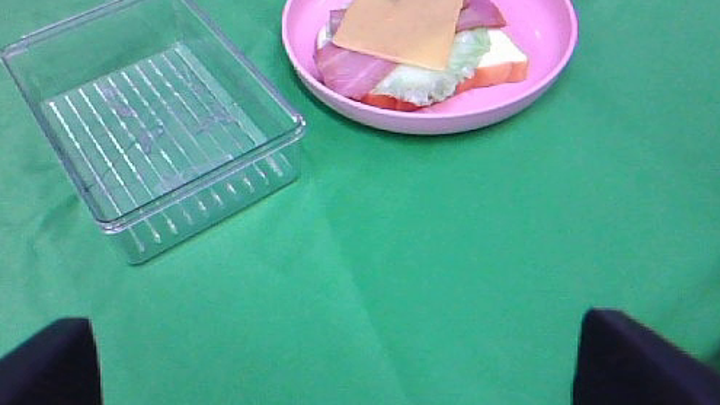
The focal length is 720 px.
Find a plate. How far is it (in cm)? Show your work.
Pixel: (533, 2)
Edges: (282, 33), (576, 33)
Apparent size = 576 − 282 = 294 px
Real size ≈ 20.7 cm
Depth = focal length × real size ÷ apparent size = 720 × 20.7 ÷ 294 = 50.7 cm
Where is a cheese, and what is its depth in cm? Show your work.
Pixel: (397, 21)
Edges: (351, 4), (454, 31)
Apparent size = √((454 − 351)² + (31 − 4)²) = 106 px
Real size ≈ 7.9 cm
Depth = focal length × real size ÷ apparent size = 720 × 7.9 ÷ 106 = 53.7 cm
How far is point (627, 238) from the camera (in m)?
0.427
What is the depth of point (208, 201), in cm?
43.2
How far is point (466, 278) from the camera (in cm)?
41.3
